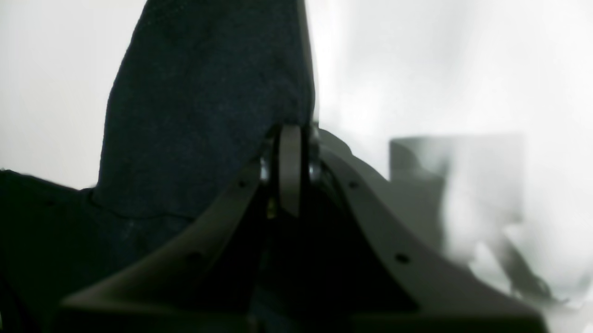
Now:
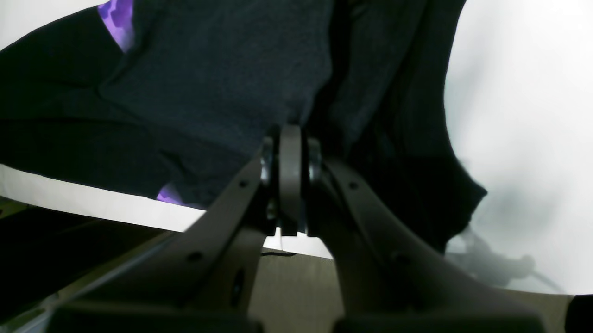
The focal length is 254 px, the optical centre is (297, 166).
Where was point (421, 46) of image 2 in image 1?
out of view
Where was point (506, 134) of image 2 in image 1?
out of view
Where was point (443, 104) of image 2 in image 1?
out of view
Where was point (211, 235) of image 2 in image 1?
on the gripper
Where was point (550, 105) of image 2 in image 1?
out of view
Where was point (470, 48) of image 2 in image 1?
out of view
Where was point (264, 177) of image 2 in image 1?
on the gripper
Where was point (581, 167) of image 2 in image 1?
out of view
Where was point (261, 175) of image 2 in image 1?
on the gripper
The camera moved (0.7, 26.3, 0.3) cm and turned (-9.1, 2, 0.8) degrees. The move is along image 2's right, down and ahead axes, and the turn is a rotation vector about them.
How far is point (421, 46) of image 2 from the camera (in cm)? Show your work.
Same point in image 1: out of view, so can't triangulate
Estimated depth ≈ 13.3 cm
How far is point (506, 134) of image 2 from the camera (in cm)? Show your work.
Same point in image 1: out of view, so can't triangulate
Estimated depth ≈ 14.2 cm
